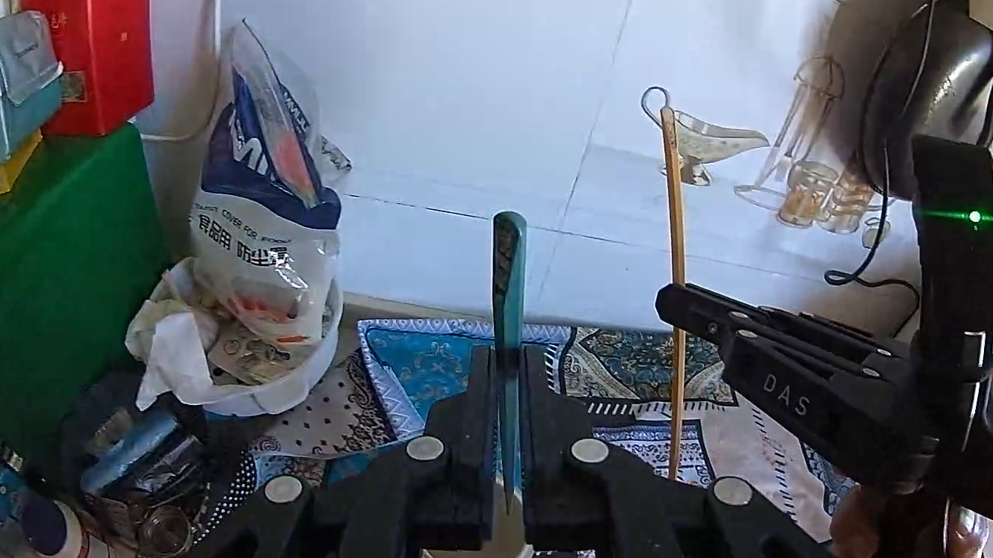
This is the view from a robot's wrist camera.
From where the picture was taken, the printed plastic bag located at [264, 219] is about 293 mm away.
